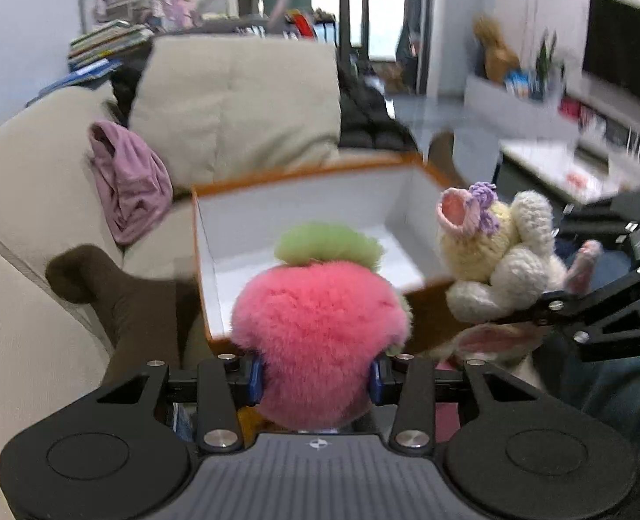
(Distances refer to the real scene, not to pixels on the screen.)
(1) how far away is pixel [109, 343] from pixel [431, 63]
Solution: Somewhere around 301.7 cm.
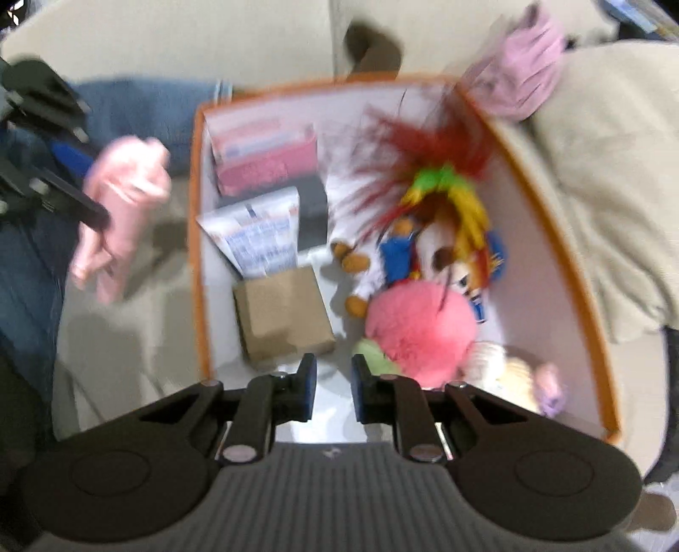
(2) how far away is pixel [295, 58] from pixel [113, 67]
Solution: Somewhere around 25.6 cm.
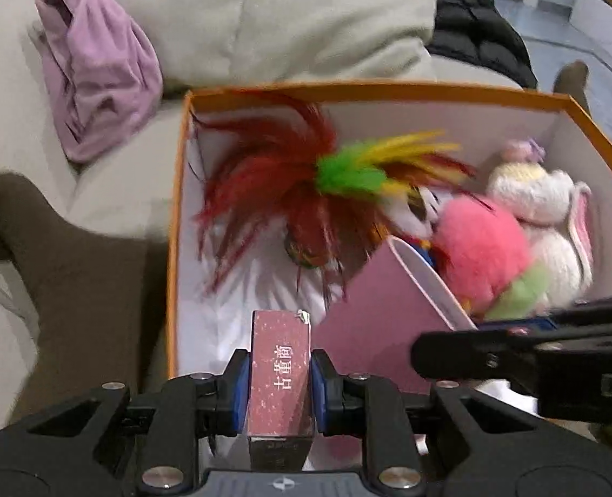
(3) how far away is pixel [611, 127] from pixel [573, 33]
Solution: Somewhere around 115.9 cm.
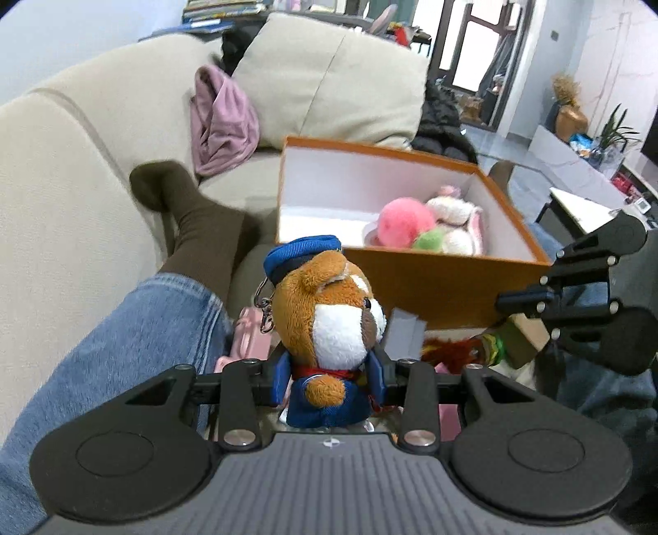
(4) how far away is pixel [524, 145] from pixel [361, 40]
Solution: Somewhere around 266.0 cm.
